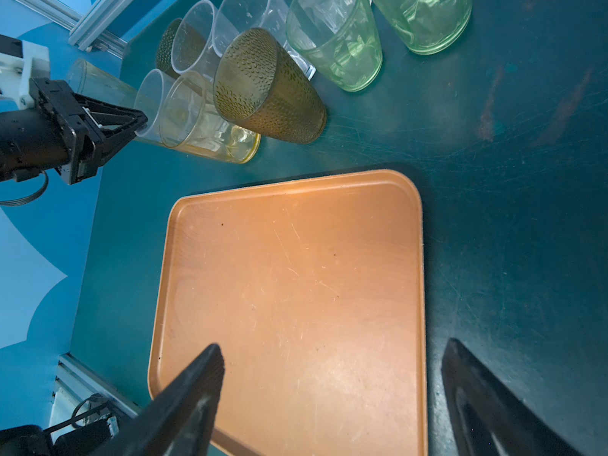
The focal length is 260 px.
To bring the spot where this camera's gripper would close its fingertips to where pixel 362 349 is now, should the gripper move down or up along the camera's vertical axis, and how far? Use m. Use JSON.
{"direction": "down", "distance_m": 0.054}

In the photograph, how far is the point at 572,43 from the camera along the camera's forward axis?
0.521ft

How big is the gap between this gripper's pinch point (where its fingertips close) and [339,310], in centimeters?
15.1

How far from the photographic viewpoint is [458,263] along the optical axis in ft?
0.63

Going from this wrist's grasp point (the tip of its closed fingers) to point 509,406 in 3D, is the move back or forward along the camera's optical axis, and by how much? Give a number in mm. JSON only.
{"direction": "back", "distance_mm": 34}

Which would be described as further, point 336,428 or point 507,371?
point 336,428

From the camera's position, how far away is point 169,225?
1.379 feet

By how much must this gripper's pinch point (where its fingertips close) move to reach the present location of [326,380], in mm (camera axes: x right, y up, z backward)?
(14, -87, -147)

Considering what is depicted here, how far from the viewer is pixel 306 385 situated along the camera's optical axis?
0.840ft

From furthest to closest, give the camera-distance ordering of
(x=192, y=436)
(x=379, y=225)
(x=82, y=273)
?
1. (x=82, y=273)
2. (x=379, y=225)
3. (x=192, y=436)

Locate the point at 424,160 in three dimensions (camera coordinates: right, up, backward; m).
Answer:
(0.106, 0.055, -0.213)

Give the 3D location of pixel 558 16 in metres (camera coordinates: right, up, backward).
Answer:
(0.190, 0.147, -0.165)

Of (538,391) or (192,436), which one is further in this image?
(538,391)

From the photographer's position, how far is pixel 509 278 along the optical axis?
0.563 feet

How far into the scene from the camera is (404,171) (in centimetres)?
22.3

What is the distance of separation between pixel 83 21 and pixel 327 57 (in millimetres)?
706

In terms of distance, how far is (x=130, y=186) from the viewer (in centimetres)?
55.8

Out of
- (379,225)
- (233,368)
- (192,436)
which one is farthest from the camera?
(233,368)

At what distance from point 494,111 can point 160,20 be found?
724 mm

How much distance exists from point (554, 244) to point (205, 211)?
0.39 m

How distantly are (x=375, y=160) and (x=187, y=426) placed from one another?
0.727ft

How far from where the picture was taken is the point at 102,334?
541 mm

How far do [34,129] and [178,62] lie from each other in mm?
154

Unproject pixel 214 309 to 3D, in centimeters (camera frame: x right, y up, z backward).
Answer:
(-11.2, -9.7, -34.9)

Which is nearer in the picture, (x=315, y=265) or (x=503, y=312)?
(x=503, y=312)

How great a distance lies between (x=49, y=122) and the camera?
0.893 ft

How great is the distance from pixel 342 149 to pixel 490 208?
0.14 metres
